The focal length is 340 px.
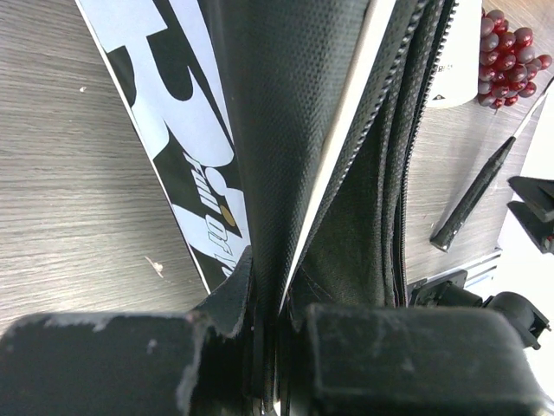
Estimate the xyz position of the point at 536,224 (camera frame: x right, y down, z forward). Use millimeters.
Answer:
(373, 20, 485)

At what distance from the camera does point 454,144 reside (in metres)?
0.486

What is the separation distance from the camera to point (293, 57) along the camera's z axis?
6.6 cm

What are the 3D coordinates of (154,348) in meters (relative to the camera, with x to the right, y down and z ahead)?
(-0.012, 0.013, 0.032)

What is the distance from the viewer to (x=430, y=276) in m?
0.580

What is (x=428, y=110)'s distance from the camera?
16.33 inches

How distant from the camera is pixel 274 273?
90 millimetres

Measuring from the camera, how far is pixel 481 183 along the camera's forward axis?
556 mm

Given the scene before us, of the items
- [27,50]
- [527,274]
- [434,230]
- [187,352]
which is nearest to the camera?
[187,352]

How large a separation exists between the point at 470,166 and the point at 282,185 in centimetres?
56.2

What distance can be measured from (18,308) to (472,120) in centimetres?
56.6

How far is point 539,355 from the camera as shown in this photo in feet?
1.616

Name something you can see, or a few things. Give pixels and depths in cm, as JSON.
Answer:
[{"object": "bag fabric", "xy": [286, 130], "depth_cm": 7.3}]

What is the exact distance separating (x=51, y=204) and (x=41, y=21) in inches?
3.72

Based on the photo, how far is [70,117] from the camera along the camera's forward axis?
18.6 cm

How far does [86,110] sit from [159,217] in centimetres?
8.2

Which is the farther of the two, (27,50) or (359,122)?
(27,50)

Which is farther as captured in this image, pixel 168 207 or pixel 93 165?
pixel 168 207
